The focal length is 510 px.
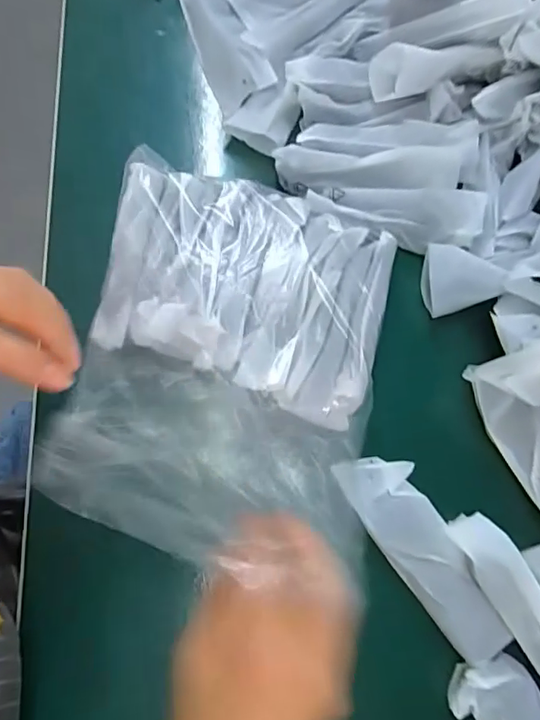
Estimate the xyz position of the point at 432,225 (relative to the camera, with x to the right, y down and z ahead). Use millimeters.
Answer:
(132, -109, 411)

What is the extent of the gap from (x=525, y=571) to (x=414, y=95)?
37.7 cm

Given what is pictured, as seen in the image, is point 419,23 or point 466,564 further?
point 419,23

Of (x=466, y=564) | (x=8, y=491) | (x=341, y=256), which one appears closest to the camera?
(x=466, y=564)

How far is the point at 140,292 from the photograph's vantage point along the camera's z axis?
0.366 meters

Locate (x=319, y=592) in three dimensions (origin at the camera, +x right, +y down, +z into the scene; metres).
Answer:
(0.024, 0.113, 0.246)

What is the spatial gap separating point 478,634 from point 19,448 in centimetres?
40.7

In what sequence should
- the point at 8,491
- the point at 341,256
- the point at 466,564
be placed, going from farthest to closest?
the point at 8,491
the point at 341,256
the point at 466,564

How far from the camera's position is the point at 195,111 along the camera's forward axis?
451 mm

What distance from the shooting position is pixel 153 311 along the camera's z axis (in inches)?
14.30

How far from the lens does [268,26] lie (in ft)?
1.447

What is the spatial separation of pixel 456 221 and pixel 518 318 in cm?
10.1

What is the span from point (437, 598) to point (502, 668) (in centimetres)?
5.7

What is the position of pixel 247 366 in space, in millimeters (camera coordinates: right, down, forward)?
(-16, 4, 362)

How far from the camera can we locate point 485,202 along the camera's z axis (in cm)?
39.9

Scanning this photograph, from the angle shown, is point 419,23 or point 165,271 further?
point 419,23

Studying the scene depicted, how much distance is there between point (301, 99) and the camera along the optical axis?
1.426ft

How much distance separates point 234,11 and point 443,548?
484 mm

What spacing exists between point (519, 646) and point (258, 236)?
13.07 inches

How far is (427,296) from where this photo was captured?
1.300ft

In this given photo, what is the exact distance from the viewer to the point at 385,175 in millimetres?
421

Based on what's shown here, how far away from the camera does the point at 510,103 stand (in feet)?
1.357

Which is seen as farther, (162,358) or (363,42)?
(363,42)
